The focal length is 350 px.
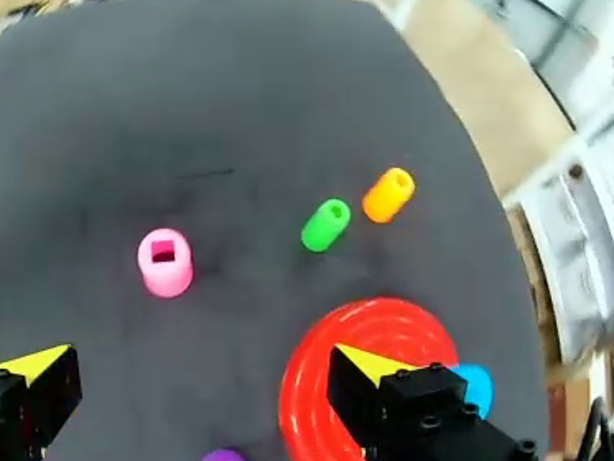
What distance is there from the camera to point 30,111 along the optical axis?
0.289 meters

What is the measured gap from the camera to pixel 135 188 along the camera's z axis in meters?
0.288

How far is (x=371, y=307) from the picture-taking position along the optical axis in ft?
0.939

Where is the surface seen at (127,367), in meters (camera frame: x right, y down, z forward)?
(-0.134, 0.109, 0.229)

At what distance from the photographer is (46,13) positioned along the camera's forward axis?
35.8cm

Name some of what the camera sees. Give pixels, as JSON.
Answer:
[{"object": "pink cylinder", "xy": [165, 262]}]

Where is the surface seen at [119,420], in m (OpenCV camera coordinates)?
(-0.135, 0.150, 0.211)

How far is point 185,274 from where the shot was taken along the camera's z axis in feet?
0.793

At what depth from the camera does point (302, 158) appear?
0.348 metres

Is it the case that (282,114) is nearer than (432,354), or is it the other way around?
(432,354)

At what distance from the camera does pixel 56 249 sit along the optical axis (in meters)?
0.245

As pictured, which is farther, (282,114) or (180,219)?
(282,114)

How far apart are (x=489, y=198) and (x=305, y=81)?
274 mm

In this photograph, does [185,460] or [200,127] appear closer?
[185,460]

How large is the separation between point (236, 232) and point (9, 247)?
215 millimetres

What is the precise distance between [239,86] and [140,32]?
0.572ft

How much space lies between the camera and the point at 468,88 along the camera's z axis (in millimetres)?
1839

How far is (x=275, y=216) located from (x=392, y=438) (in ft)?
0.837
